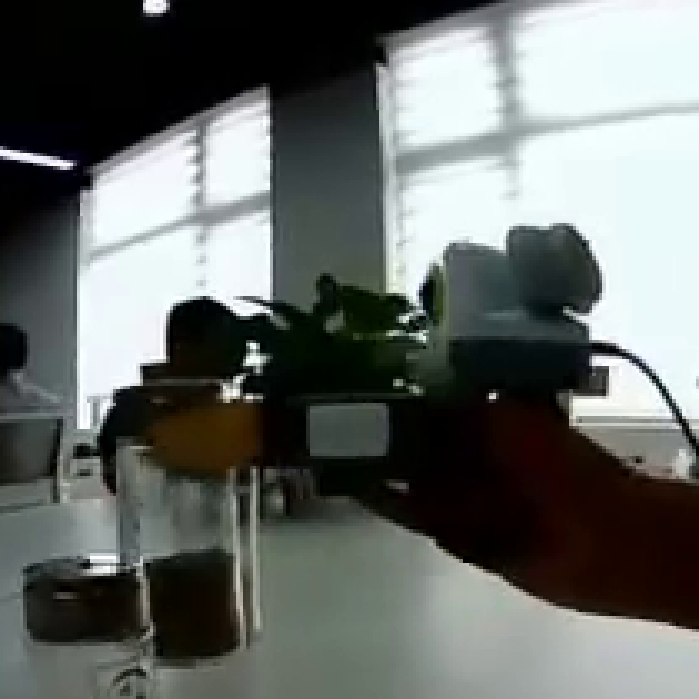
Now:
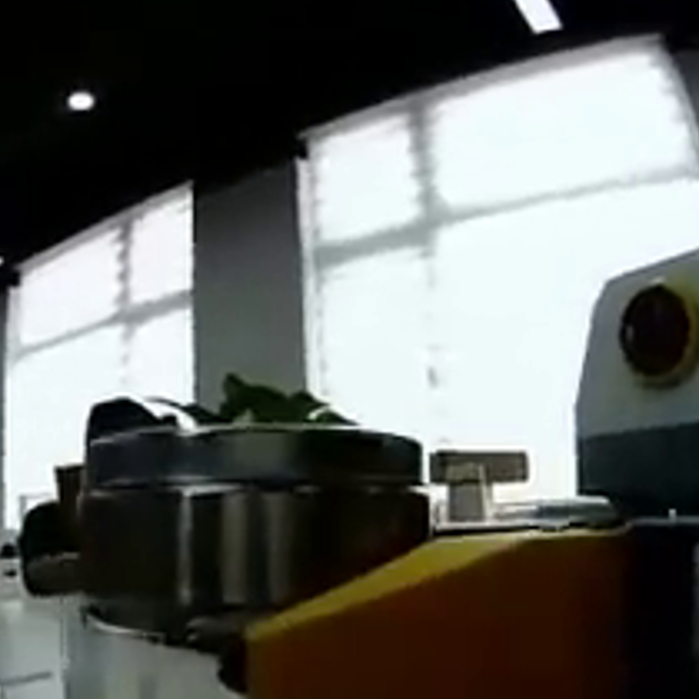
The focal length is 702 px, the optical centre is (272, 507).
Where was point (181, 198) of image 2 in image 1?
[257, 102]
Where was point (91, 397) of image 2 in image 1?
[170, 297]
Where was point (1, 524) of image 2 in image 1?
[75, 425]
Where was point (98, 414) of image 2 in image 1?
[178, 313]
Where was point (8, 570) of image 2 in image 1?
[82, 470]
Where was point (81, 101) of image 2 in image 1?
[155, 5]
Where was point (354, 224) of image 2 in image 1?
[435, 132]
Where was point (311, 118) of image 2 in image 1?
[391, 24]
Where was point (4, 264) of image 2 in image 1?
[76, 167]
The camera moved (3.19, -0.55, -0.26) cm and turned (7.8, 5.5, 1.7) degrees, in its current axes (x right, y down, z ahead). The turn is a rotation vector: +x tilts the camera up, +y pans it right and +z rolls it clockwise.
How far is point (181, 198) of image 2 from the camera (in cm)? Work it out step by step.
Match in image 1: (257, 102)
Lens distortion: too large to triangulate
Estimated depth ≈ 337.7 cm
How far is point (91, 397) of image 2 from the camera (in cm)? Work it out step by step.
Match in image 1: (170, 297)
Lens distortion: too large to triangulate
Estimated depth ≈ 375.3 cm
